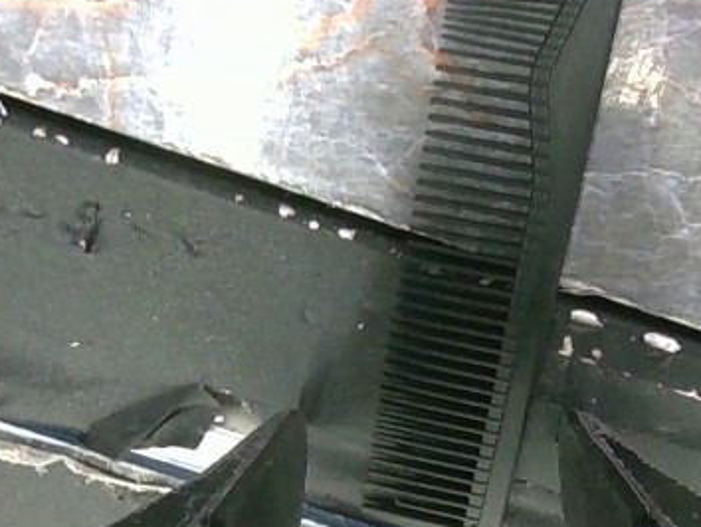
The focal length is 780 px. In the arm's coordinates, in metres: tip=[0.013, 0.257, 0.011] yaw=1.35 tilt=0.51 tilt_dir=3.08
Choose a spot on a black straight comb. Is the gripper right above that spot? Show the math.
Black straight comb: at (523, 60)
Going straight down, the gripper lands at: (436, 418)
Gap right in the image: about 0.016 m
Gap up in the image: about 0.067 m
Image right, in the arm's axes = (cos(yaw), sin(yaw)) = (cos(1.35), sin(1.35)) = (0.219, 0.976)
Image up, in the arm's axes = (-sin(yaw), cos(yaw)) = (-0.976, 0.219)
Move = gap right * image right + gap up * image up = 0.016 * (0.219, 0.976) + 0.067 * (-0.976, 0.219) = (-0.062, 0.030) m
Target = tip + move = (0.013, 0.257) + (-0.062, 0.030) = (-0.049, 0.287) m
Distance to move = sqrt((-0.062)^2 + 0.030^2) = 0.069 m
Lined up (within 0.02 m)? 0.069 >= 0.02, so no
